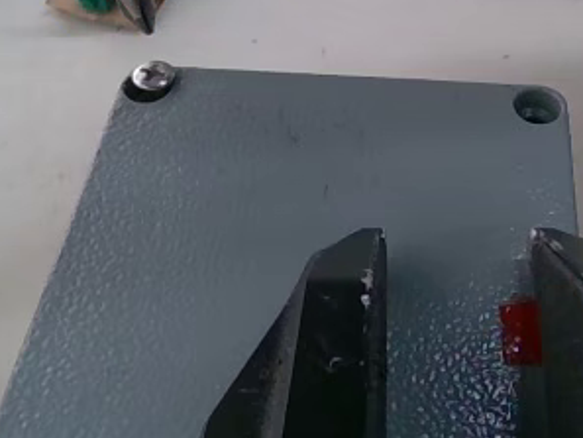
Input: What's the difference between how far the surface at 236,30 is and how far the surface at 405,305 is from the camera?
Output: 123 mm
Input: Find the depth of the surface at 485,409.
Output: 90 mm
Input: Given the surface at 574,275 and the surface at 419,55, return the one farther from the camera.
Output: the surface at 419,55
